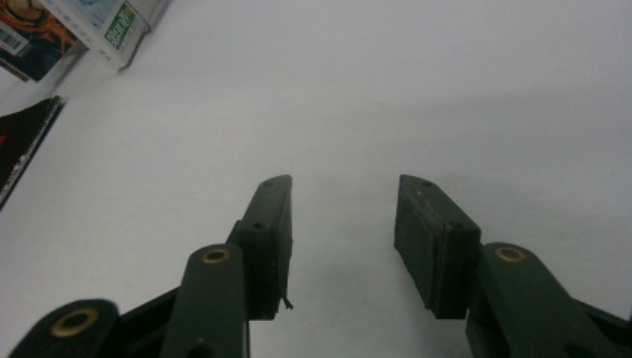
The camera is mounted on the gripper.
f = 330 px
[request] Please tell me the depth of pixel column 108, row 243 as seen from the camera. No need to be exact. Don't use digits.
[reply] one hundred eighty-one millimetres
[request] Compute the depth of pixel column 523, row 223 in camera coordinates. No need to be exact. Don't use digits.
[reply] one hundred seven millimetres
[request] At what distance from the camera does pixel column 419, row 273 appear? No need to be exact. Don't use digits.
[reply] eighty-one millimetres
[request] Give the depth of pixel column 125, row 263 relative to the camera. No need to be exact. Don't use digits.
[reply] one hundred sixty-eight millimetres
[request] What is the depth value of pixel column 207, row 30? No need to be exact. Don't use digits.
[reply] two hundred fifty-eight millimetres
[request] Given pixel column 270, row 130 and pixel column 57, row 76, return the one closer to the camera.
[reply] pixel column 270, row 130
